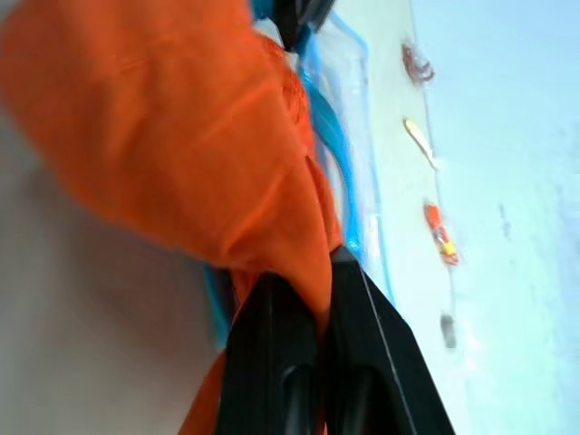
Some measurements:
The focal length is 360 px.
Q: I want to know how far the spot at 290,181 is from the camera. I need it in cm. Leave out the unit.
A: 7.0
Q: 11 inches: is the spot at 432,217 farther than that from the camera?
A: yes
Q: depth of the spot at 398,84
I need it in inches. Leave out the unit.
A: 22.1
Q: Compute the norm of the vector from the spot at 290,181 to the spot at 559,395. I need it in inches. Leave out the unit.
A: 29.7
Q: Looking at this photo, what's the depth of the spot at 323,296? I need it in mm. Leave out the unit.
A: 64
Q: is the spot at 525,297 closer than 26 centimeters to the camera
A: no
